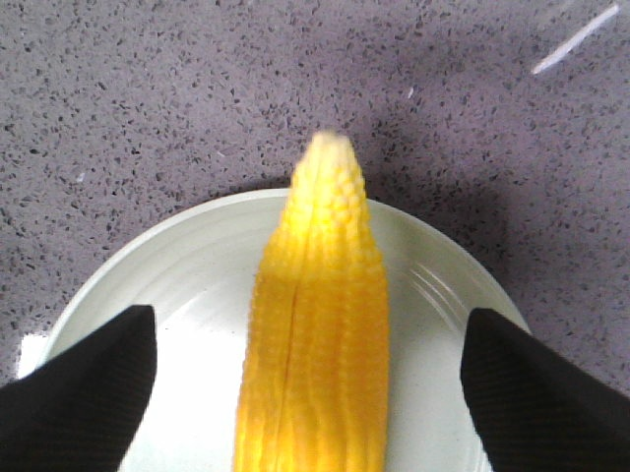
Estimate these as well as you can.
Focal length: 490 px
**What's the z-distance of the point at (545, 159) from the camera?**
Around 21.3 cm

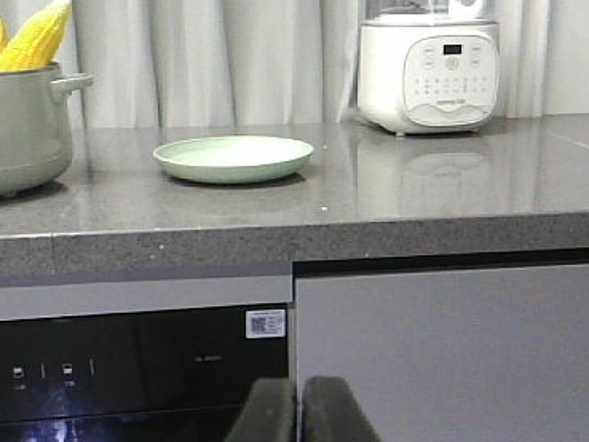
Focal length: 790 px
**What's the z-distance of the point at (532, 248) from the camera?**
Around 78.5 cm

